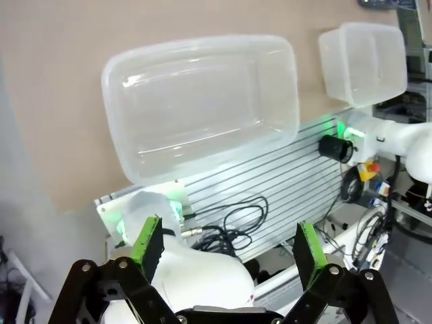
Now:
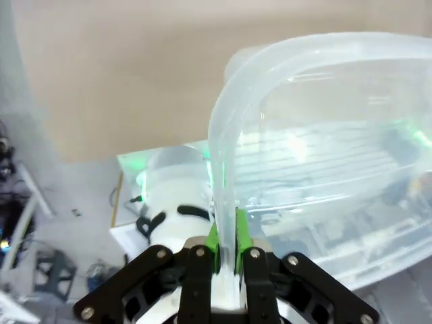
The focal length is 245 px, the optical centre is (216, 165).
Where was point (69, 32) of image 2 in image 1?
[52, 113]
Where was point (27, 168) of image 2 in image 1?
[17, 255]
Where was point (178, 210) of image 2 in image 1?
hidden
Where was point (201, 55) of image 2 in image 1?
[141, 114]
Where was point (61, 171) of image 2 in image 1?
[49, 255]
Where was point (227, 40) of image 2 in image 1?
[156, 100]
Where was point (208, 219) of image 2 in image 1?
[174, 235]
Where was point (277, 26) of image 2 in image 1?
[187, 82]
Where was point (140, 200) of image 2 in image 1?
[123, 243]
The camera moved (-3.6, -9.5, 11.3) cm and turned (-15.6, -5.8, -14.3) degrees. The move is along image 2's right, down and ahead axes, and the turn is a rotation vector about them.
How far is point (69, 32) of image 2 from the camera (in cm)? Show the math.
In image 1: (52, 113)
Lens distortion: too large to triangulate
Depth: about 23.3 cm
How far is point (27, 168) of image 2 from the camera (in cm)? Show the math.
In image 1: (17, 255)
Lens distortion: too large to triangulate
Depth: about 127.5 cm
